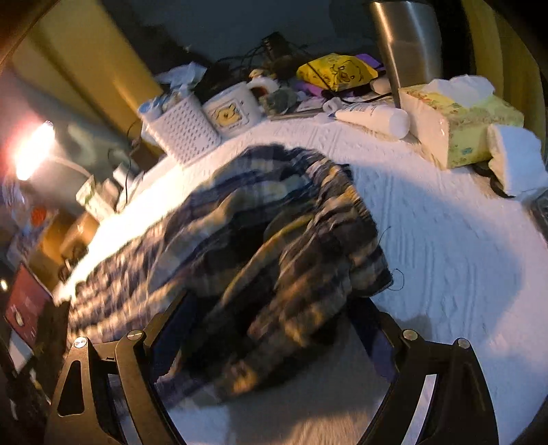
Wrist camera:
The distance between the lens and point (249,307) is 11.3 cm.
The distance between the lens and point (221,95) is 31.1 cm.
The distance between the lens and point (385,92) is 22.7 cm.
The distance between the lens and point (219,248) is 12.9 cm.
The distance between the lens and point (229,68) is 36.4 cm.
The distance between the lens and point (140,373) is 4.9 cm.
